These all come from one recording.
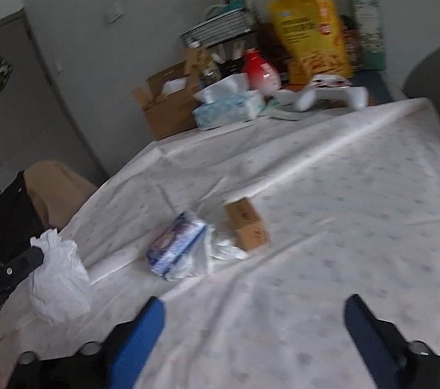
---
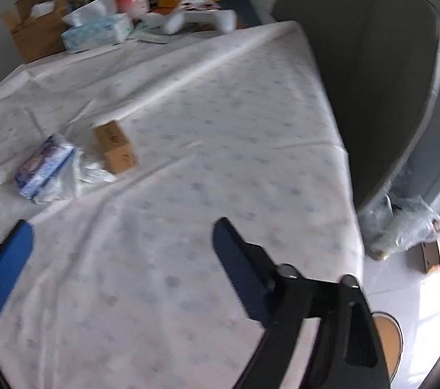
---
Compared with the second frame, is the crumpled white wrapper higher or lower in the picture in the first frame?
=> lower
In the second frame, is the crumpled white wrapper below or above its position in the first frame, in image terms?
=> above
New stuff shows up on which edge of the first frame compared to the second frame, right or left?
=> left
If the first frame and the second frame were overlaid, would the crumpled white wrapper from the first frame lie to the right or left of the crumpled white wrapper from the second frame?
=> right
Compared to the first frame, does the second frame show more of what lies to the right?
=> yes
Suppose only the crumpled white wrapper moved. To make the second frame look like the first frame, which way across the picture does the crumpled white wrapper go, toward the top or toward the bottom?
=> toward the bottom
